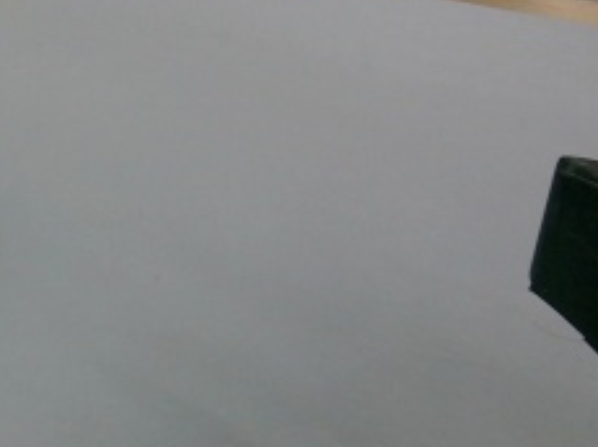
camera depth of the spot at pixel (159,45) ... 0.306 meters
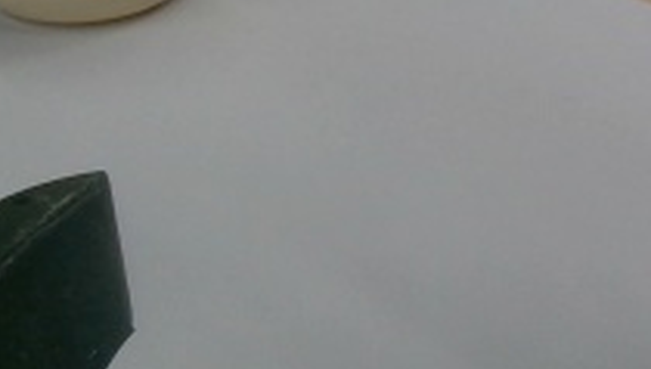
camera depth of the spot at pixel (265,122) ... 0.267 meters
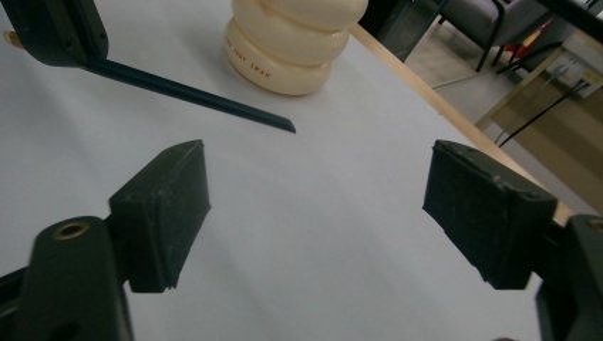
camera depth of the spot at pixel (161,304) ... 0.141 meters
